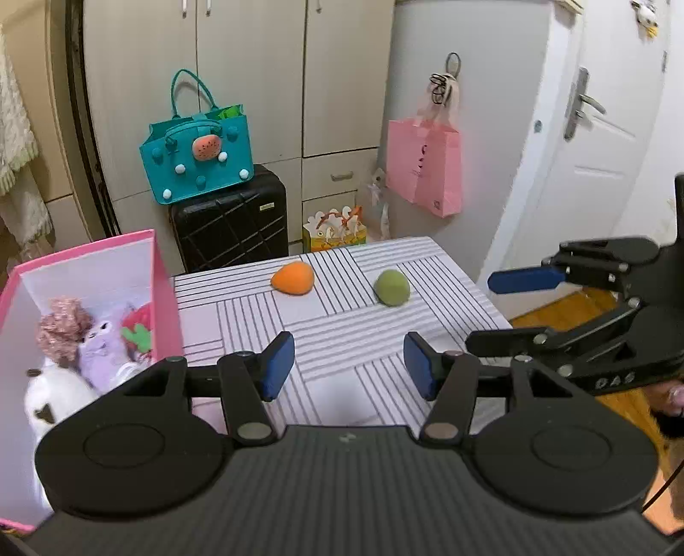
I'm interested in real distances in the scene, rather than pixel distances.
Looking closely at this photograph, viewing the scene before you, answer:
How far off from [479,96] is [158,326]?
90.6cm

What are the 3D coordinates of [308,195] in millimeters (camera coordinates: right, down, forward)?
(-146, -270, 1239)

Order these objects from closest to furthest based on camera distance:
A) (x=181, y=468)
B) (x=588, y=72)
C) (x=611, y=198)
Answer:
1. (x=181, y=468)
2. (x=588, y=72)
3. (x=611, y=198)

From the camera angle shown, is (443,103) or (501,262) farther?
(501,262)

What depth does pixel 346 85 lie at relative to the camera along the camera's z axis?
3.340 ft

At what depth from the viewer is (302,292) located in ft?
1.278

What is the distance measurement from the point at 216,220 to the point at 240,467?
880mm

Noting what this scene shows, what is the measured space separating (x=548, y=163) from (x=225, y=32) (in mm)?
1004

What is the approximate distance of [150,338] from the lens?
0.898 ft

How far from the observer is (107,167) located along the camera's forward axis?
2.464 feet

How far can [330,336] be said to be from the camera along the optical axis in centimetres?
34.8

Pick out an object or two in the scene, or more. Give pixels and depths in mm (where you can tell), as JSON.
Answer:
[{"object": "teal felt bag", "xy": [199, 158], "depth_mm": 732}, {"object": "orange soft toy", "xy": [293, 278], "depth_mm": 380}, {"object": "open pink box", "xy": [165, 300]}, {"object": "pink paper bag", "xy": [426, 165], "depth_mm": 938}, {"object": "striped table", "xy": [338, 325], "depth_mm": 363}, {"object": "black suitcase", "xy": [231, 223], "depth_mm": 872}]

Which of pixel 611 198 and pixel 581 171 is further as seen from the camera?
pixel 611 198

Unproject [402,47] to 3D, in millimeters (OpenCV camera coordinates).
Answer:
(213, -811, 985)

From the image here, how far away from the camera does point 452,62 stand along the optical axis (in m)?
0.798

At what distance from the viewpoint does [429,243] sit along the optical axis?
1.675ft

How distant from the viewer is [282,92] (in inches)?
36.50

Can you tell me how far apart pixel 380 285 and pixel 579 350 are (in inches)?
10.82
